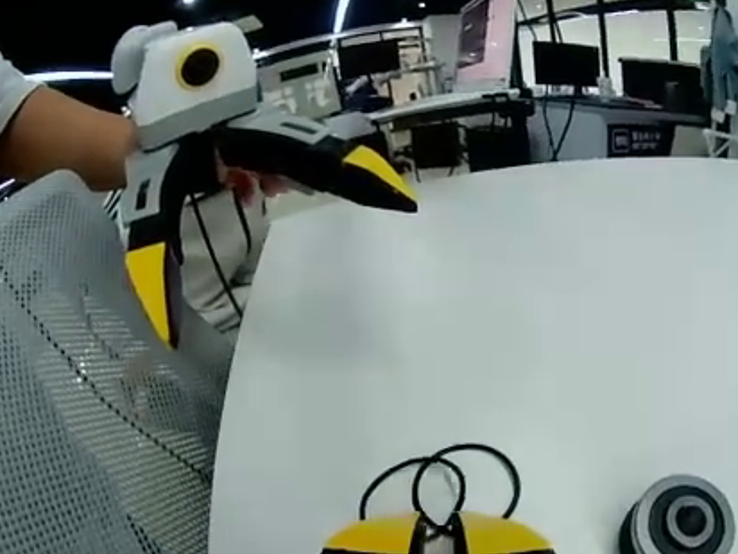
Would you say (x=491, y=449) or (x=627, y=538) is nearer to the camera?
(x=627, y=538)

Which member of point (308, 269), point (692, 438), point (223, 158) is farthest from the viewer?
point (308, 269)

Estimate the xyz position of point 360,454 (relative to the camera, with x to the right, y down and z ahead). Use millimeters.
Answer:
(-5, 80, 159)

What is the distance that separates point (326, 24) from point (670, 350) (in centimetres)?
529.3

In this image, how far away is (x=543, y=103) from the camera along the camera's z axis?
1961 millimetres

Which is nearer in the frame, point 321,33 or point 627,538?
point 627,538

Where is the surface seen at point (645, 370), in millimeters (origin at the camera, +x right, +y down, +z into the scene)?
(143, 44, 155)

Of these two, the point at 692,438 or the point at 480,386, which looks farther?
the point at 480,386

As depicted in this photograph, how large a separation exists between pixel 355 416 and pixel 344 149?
0.142 meters

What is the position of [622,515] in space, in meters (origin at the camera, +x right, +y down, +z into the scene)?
(0.093, 0.087, 0.097)

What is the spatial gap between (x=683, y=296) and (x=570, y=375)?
0.411ft

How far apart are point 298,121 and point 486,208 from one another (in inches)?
9.81

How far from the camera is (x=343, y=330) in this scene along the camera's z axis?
0.827ft

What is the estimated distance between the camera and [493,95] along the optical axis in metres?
0.562

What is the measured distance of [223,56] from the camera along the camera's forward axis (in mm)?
179

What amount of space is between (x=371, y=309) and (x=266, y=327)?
83mm

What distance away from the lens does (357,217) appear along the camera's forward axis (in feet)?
1.507

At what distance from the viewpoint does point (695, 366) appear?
144mm

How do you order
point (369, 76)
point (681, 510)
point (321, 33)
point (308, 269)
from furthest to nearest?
point (321, 33)
point (369, 76)
point (308, 269)
point (681, 510)

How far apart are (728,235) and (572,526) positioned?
35.8cm

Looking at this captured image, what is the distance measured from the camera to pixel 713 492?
0.074 meters

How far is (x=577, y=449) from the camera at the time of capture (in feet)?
0.428

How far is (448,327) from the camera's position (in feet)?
0.749
